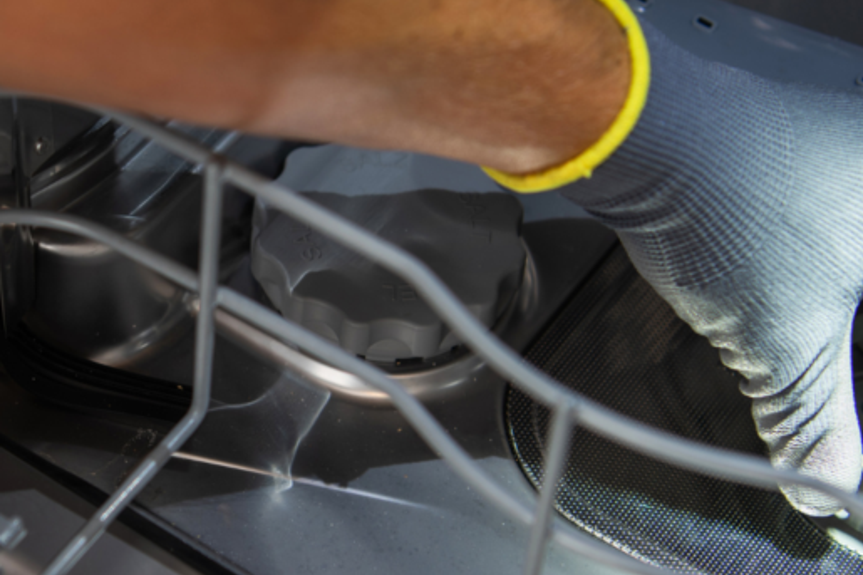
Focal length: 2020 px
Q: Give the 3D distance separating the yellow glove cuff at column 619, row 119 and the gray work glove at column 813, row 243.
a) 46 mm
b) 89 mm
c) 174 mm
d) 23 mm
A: b
